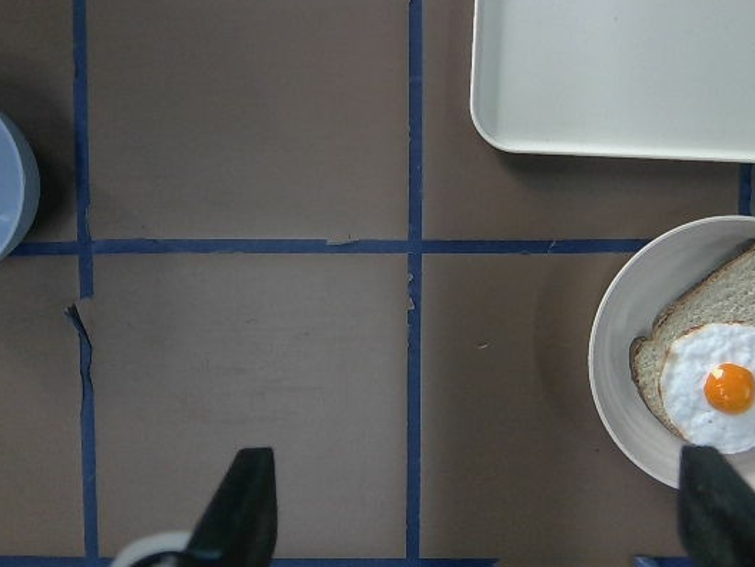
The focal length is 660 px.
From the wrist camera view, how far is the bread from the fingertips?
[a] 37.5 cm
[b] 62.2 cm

[a]

